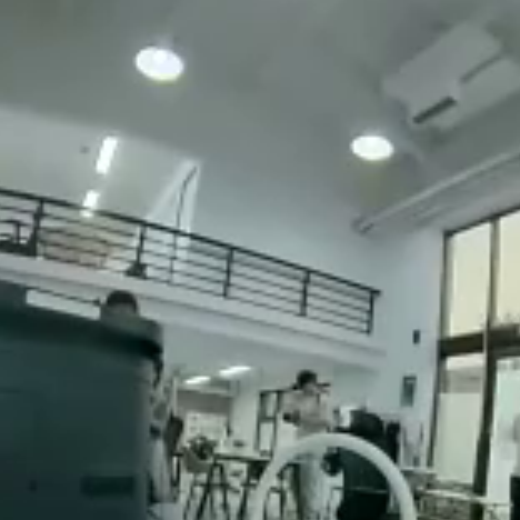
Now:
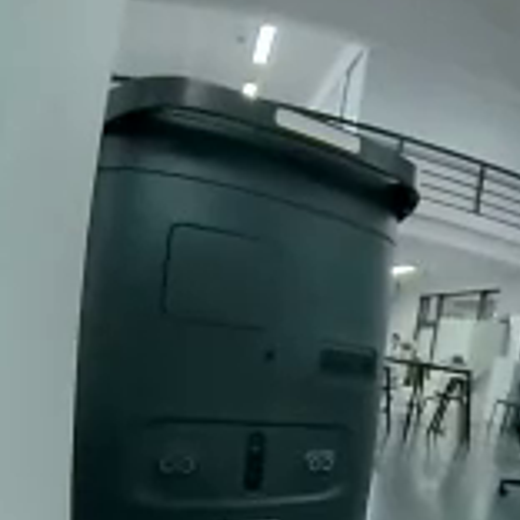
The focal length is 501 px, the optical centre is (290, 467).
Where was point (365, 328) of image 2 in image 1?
[125, 455]
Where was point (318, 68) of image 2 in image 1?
[156, 181]
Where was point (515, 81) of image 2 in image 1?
[336, 193]
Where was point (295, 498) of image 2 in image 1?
out of view
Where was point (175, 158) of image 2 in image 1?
out of view
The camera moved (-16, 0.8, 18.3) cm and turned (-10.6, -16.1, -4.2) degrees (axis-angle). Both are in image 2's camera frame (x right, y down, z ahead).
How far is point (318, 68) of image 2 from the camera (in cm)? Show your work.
In image 1: (156, 181)
Lens distortion: too large to triangulate
Depth ≈ 483.9 cm
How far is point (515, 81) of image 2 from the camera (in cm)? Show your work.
In image 1: (336, 193)
Lens distortion: too large to triangulate
Depth ≈ 488.2 cm
